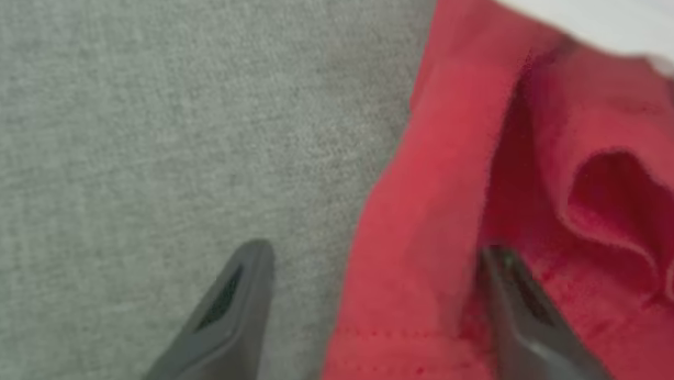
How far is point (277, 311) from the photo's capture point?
0.324ft

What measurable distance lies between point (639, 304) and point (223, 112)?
9.6 cm

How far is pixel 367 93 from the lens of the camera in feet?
0.410

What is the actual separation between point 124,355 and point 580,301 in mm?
88

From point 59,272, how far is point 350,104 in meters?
0.069

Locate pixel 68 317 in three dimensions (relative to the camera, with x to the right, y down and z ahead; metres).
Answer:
(-0.048, 0.023, 0.094)

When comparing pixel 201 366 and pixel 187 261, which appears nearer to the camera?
pixel 201 366

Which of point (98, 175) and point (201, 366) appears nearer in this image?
point (201, 366)

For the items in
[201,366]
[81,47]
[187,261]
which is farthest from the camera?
[81,47]

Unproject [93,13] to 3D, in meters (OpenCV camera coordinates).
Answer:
(-0.056, -0.040, 0.127)

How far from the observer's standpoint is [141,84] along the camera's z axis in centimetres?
11.9

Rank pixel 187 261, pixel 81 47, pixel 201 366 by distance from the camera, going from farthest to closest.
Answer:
pixel 81 47 > pixel 187 261 > pixel 201 366

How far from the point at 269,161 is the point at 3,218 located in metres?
0.051

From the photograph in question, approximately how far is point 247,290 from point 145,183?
1.33 inches

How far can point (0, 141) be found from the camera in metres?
0.108

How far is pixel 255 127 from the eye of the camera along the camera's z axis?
0.384ft

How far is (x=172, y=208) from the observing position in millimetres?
106

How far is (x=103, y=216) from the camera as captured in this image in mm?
103

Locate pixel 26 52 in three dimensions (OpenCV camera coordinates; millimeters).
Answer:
(-67, -30, 120)

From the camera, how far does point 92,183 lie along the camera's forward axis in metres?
0.106

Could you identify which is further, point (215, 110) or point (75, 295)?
point (215, 110)

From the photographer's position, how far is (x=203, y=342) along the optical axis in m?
0.080
